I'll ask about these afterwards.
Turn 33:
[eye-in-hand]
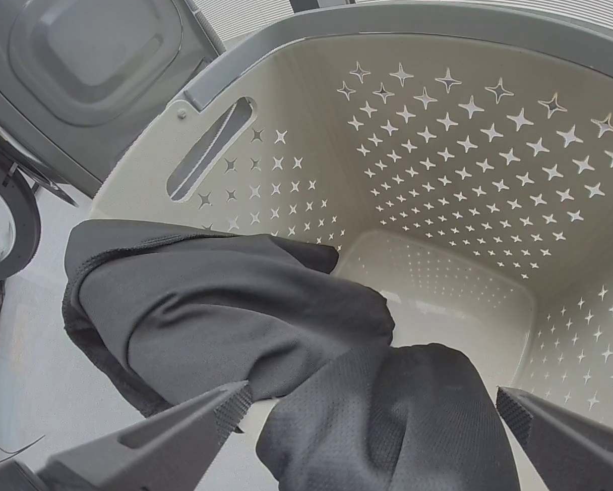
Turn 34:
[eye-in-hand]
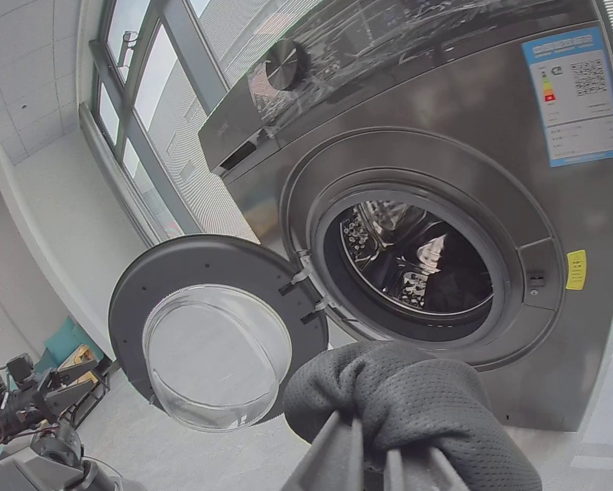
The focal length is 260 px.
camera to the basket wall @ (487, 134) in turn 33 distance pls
roughly 18.0 cm

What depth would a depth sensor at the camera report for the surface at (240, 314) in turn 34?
roughly 47.2 cm

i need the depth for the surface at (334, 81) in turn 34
roughly 25.5 cm

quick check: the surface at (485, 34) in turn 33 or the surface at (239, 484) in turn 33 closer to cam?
the surface at (485, 34) in turn 33

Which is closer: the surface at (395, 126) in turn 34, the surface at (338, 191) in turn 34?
the surface at (395, 126) in turn 34

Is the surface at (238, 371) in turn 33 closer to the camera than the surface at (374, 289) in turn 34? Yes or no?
yes

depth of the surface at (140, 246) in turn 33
roughly 14.8 cm

